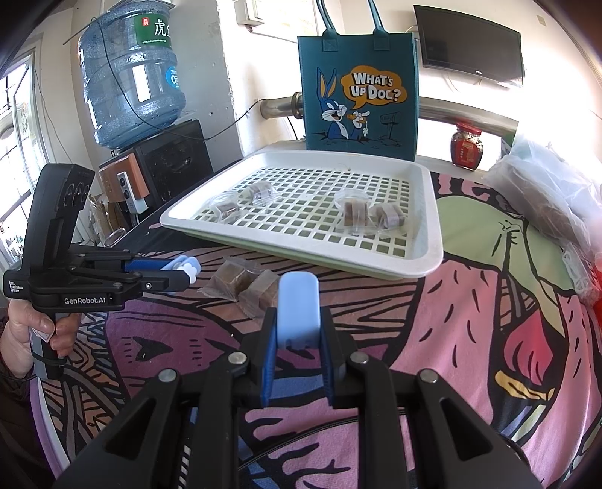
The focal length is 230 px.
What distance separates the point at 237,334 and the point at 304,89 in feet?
1.651

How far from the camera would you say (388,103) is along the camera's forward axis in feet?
1.231

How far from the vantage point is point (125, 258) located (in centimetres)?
18.1

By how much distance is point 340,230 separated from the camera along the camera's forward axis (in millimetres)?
231

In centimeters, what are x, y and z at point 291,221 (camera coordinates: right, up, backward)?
(-0.8, 3.6, -25.4)

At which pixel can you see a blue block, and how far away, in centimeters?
(297, 307), 10.8 centimeters

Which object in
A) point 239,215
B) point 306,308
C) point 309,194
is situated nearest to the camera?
point 306,308

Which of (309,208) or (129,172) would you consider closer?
(309,208)

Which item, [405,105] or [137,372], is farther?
[405,105]

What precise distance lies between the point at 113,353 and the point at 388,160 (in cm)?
43.1

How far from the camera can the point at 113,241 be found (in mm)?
587

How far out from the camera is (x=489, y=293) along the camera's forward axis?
0.506ft

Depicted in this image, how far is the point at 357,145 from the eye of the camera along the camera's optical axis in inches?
18.18

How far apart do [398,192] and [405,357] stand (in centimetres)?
22.6

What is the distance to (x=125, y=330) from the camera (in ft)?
0.553

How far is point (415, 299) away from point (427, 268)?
0.117ft

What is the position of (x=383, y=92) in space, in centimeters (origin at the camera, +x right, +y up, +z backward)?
(17.5, 33.4, -36.7)

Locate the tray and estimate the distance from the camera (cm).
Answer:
(429,259), 15.2 cm

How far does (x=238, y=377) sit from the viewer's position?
0.069 m
